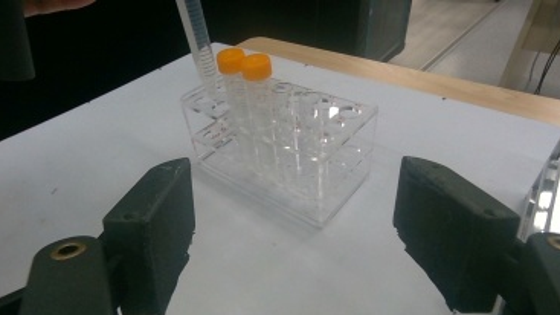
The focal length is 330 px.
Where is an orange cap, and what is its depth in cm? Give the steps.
Position in the image: (257, 63)
Edge pixels: (241, 67), (270, 67)
Size in the image = 270 - 241 = 29 px
Actual size: about 2.0 cm
Depth = focal length * actual size / size in the image = 330 * 2.0 / 29 = 22.8 cm
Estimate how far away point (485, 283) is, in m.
0.074
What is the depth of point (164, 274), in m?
0.077
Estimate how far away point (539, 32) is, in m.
1.197
